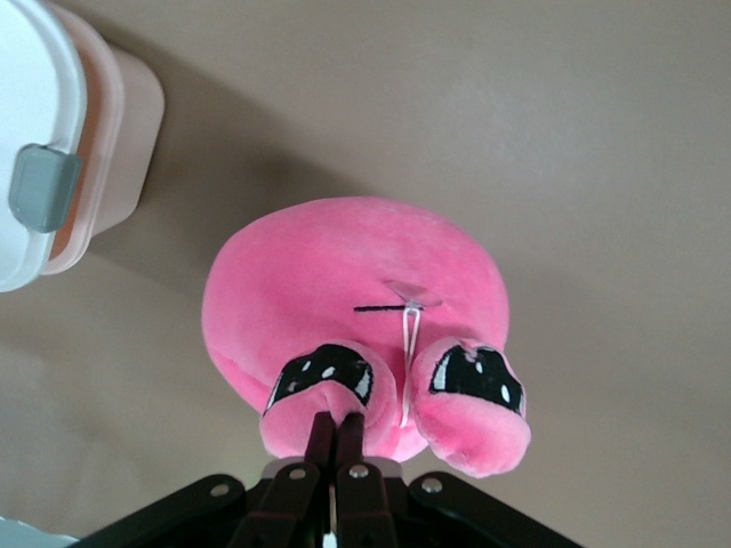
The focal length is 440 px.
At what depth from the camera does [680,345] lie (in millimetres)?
552

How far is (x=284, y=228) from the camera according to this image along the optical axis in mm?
233

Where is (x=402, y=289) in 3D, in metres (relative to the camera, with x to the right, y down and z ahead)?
(0.016, 0.007, 0.213)

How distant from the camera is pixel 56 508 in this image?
71.7 centimetres

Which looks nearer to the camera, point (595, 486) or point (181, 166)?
point (181, 166)

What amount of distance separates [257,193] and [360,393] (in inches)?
16.08

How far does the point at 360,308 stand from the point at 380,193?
326 mm

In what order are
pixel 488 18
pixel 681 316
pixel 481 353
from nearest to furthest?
pixel 481 353 → pixel 488 18 → pixel 681 316

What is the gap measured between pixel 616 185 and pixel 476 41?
222mm

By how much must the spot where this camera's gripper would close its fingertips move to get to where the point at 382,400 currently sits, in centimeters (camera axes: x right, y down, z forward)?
(1.6, -1.2, 0.7)

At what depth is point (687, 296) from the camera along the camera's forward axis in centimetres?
53.0

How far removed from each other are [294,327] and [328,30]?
1.242ft

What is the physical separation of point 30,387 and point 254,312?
0.62 m

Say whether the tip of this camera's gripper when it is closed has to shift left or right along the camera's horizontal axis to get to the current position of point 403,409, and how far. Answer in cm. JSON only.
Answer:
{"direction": "right", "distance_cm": 2.6}

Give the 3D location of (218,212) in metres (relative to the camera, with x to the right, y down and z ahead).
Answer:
(-0.182, -0.076, 0.536)

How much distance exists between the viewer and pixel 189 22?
1.537ft

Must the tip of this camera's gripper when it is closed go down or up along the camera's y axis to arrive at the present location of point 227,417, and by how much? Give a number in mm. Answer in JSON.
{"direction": "down", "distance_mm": 144}

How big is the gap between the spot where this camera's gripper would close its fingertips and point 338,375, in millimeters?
22

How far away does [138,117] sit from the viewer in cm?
42.7

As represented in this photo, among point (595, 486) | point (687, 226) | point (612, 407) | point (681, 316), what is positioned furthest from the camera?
point (595, 486)

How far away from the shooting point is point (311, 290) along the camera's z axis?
21.9cm

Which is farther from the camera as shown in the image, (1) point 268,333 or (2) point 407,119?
(2) point 407,119

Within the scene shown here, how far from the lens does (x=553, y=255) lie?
20.70 inches

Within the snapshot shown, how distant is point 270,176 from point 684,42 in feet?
1.50

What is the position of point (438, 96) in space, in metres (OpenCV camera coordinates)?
(0.075, -0.195, 0.478)

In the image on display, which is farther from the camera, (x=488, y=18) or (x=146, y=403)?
(x=146, y=403)

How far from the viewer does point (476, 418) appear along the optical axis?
16.8 centimetres
